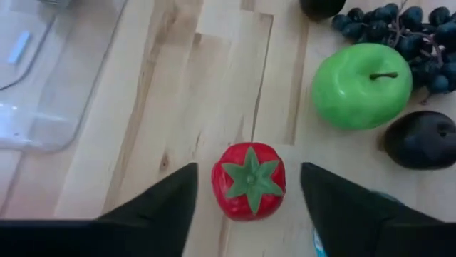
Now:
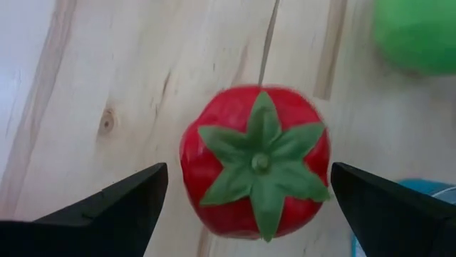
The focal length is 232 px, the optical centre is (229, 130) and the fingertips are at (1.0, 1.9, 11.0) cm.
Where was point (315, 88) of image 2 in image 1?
[285, 139]
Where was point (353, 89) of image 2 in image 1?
[308, 138]
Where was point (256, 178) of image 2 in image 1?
[249, 186]
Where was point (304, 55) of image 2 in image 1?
[277, 120]
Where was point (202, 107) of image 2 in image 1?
[221, 153]
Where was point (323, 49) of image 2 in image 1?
[288, 116]
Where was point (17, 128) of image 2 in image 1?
[114, 167]
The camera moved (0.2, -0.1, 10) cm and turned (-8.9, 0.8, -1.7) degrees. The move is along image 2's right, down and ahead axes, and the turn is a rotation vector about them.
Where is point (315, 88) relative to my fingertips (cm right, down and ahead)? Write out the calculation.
In image 1: (285, 139)
Lens distortion: small
Corrected for the turn = (285, 139) rotated by (8.9, -0.8, 1.7) degrees = (282, 104)
Parallax in x = 282 - 315 = -33 px
Pixels from centre = 282 - 229 = 53 px
Depth = (focal length * move right - pixels from centre * move ahead) / parallax = (232 * 0.2 - 53 * 10) / (-33) = (46.4 - 530) / (-33) = -483.6 / (-33) = 14.7 cm
Right of the camera = (x - centre x) * depth / focal length = (315 - 229) * 14.7 / 232 = 5.4 cm
Down from the camera = (y - centre y) * depth / focal length = (88 - 130) * 14.7 / 232 = -2.7 cm
From the fingertips = (right, down, depth) - fingertips = (5.4, -2.7, 14.7) - (1.0, 1.9, 11.0) = (4.4, -4.6, 3.7) cm
Is that point where the fingertips would close? no
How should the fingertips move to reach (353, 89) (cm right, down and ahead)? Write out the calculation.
In image 1: (308, 138)
Lens distortion: small
Corrected for the turn = (308, 138) rotated by (8.9, -0.8, 1.7) degrees = (305, 104)
Parallax in x = 305 - 353 = -48 px
Pixels from centre = 305 - 229 = 76 px
Depth = (focal length * move right - pixels from centre * move ahead) / parallax = (232 * 0.2 - 76 * 10) / (-48) = (46.4 - 760) / (-48) = -713.6 / (-48) = 14.9 cm
Right of the camera = (x - centre x) * depth / focal length = (353 - 229) * 14.9 / 232 = 8.0 cm
Down from the camera = (y - centre y) * depth / focal length = (89 - 130) * 14.9 / 232 = -2.6 cm
From the fingertips = (right, down, depth) - fingertips = (8.0, -2.6, 14.9) - (1.0, 1.9, 11.0) = (7.0, -4.5, 3.9) cm
Is that point where the fingertips would close? no
